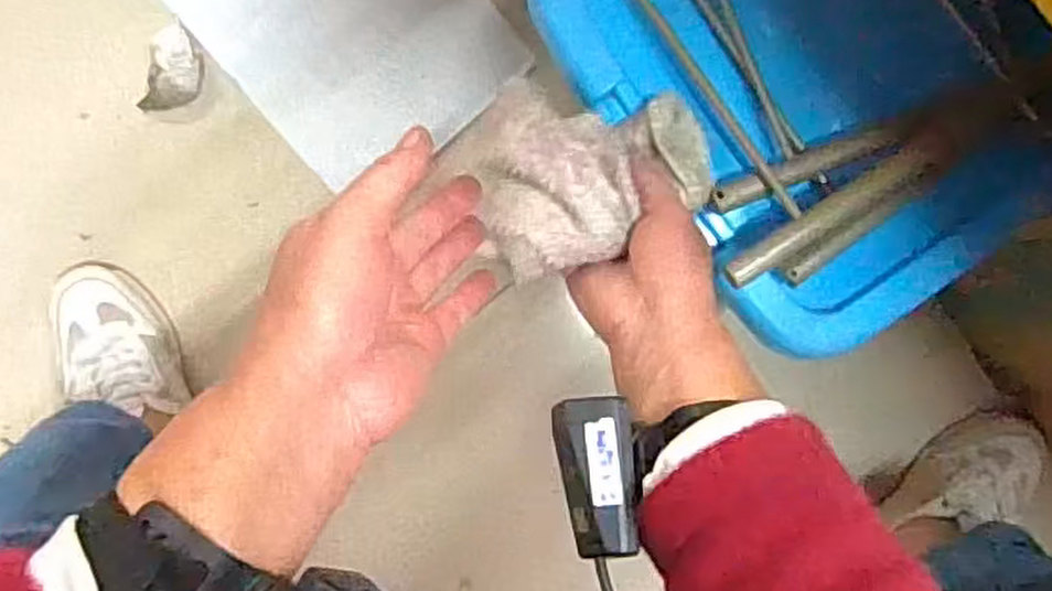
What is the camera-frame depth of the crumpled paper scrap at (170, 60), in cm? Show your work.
Edge pixels: (179, 19), (158, 112)
True size across the line of sight ≈ 7.8 cm
Size in pixels = √((179 − 158)² + (112 − 19)²) = 95 px
Focal length ≈ 870 px
Depth = focal length × true size ÷ size in pixels = 870 × 7.8 ÷ 95 = 71.4 cm
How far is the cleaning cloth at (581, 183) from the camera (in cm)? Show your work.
Edge pixels: (477, 177), (710, 177)
True size across the line of sight ≈ 12.4 cm
Size in pixels = 710 − 477 = 233 px
Depth = focal length × true size ÷ size in pixels = 870 × 12.4 ÷ 233 = 46.3 cm
